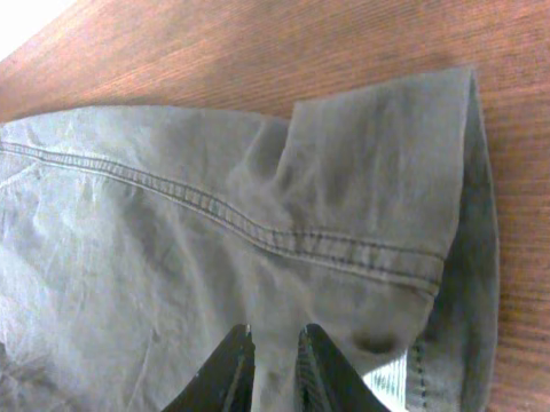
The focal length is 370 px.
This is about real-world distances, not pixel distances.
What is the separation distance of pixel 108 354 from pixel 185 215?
0.116m

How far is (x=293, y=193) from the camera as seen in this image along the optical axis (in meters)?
0.154

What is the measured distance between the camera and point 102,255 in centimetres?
25.2

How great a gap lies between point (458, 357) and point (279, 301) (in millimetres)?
69

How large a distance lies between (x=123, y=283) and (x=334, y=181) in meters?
0.162

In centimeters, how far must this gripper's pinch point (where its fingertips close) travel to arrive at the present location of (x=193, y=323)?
10.8

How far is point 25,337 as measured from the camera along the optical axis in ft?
0.997

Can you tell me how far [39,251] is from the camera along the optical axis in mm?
305

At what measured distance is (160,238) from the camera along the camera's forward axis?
0.705ft

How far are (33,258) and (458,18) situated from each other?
33.9 centimetres

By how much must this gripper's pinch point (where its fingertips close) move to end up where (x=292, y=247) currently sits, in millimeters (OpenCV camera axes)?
(7, -17, 59)

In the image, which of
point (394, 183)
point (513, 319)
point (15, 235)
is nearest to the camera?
point (513, 319)

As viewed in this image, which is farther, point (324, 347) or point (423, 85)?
point (423, 85)

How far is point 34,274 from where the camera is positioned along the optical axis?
305mm

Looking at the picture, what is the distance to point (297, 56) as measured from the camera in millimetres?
164

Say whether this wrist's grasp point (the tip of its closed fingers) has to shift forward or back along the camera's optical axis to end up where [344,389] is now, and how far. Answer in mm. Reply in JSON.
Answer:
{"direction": "back", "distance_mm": 35}

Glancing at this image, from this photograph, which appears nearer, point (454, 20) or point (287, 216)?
point (454, 20)

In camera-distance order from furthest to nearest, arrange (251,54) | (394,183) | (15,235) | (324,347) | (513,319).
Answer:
(15,235), (251,54), (394,183), (513,319), (324,347)

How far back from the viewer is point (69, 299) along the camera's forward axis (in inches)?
10.70

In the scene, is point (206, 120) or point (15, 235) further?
point (15, 235)

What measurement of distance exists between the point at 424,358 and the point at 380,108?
0.087m

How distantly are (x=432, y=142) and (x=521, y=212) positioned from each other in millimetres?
34

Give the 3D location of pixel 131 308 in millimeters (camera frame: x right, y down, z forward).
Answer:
(-89, 63, 229)

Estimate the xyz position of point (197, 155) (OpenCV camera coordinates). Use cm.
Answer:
(-4.2, -2.8, 20.1)

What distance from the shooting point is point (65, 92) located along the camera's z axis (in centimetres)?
32.0

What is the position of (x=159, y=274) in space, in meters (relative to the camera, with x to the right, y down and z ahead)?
(-0.066, 0.039, 0.212)

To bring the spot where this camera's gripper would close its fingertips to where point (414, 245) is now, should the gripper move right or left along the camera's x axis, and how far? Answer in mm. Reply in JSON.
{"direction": "right", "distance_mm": 46}
